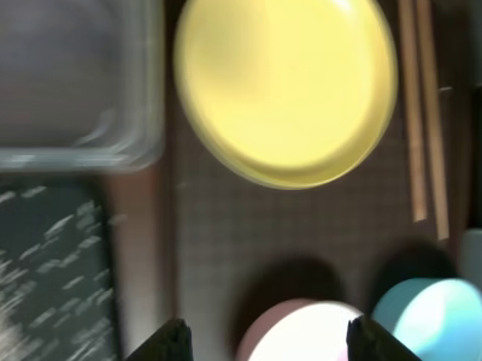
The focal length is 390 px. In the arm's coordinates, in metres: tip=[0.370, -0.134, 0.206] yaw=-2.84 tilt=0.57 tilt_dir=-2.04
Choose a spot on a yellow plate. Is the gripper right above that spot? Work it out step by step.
Yellow plate: at (284, 60)
Going straight down, the gripper lands at: (146, 230)
Error right in the image ≈ 0.110 m
Error up in the image ≈ 0.134 m
Image right, in the arm's axes = (cos(yaw), sin(yaw)) = (cos(-2.84), sin(-2.84)) = (-0.955, -0.297)
Image up, in the arm's axes = (-sin(yaw), cos(yaw)) = (0.297, -0.955)
Move = error right × image right + error up × image up = 0.110 × (-0.955, -0.297) + 0.134 × (0.297, -0.955) = (-0.065, -0.161) m
Target = tip + move = (0.370, -0.134) + (-0.065, -0.161) = (0.305, -0.295) m
Length of the move = √((-0.065)² + (-0.161)²) = 0.174 m
Lined up (within 0.02 m)? 0.174 ≥ 0.02, so no
